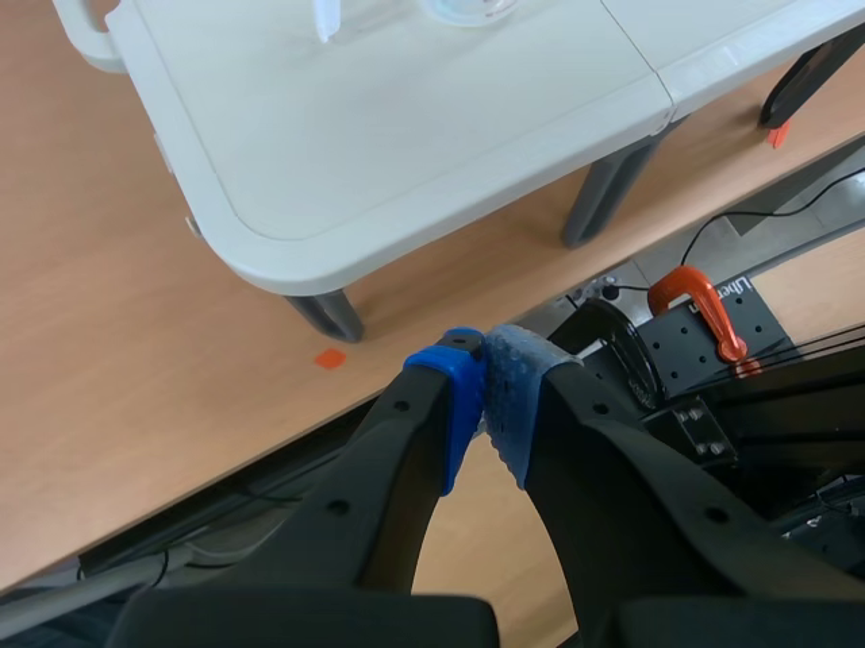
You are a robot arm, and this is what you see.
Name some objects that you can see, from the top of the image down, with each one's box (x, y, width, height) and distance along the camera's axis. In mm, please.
white plastic folding table: [54, 0, 811, 342], 293 mm
orange clamp: [647, 266, 100, 97], 492 mm

